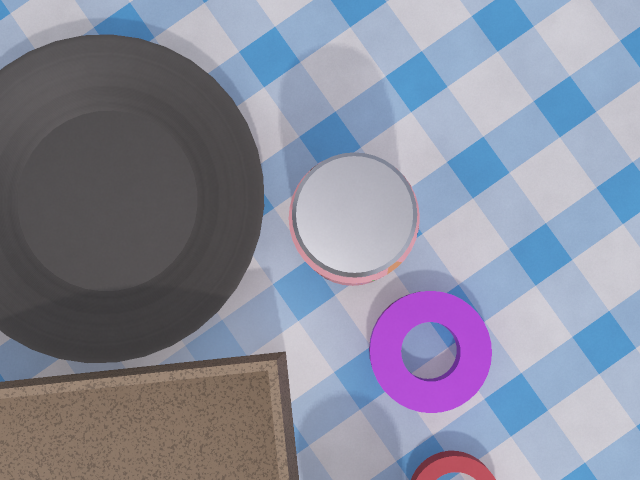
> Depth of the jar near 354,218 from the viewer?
~440 mm.
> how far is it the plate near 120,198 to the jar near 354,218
~171 mm.
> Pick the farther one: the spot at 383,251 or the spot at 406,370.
The spot at 406,370.
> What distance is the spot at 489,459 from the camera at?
~543 mm.
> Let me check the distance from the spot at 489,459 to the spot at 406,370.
~71 mm.
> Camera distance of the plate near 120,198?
~553 mm.
